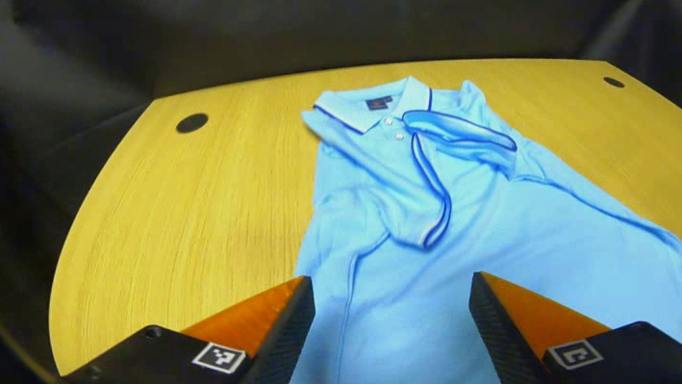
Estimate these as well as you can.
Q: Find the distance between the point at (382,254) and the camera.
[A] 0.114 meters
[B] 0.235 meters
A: B
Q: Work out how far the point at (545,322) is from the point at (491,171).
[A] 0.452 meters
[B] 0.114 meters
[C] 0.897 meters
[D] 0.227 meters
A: D
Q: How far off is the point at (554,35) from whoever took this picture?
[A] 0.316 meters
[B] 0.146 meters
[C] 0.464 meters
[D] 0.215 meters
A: C
